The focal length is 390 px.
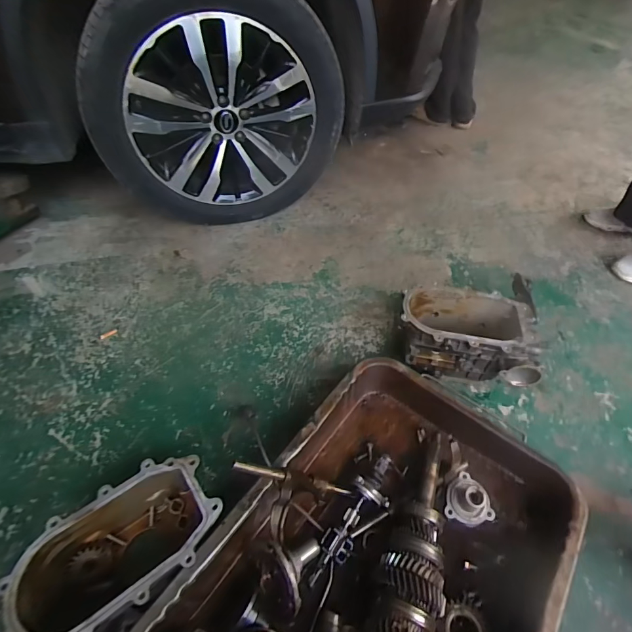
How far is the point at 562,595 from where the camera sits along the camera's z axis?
54.8 cm

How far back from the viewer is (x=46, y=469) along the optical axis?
716mm

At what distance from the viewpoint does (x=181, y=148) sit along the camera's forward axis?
1.076 m

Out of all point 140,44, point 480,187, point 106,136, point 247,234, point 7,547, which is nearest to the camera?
point 7,547

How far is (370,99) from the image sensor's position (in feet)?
3.355

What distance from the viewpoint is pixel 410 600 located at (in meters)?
0.561

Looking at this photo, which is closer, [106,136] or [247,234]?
[106,136]

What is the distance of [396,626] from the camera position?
53.8 cm

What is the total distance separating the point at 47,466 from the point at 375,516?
58.5 centimetres

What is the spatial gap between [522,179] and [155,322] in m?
1.375

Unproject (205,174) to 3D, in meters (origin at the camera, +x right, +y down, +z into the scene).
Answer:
(-0.303, -0.397, 1.053)

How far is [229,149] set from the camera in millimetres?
1040

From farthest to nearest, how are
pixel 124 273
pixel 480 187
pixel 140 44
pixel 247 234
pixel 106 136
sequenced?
pixel 480 187 → pixel 247 234 → pixel 124 273 → pixel 106 136 → pixel 140 44

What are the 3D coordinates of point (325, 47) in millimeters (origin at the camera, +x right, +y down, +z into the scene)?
(25, -664, 907)

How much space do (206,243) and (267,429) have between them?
61.9 centimetres

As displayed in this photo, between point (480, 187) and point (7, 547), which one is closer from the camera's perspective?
point (7, 547)

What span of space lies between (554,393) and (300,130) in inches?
36.45

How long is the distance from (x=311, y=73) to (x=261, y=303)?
603 mm

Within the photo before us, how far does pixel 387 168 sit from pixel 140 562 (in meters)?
1.386

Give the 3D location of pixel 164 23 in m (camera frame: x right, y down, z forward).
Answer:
(-0.321, -0.623, 0.788)

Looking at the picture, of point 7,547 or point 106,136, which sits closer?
point 7,547

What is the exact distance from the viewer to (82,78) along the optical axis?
0.790 m

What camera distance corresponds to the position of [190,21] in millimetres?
796
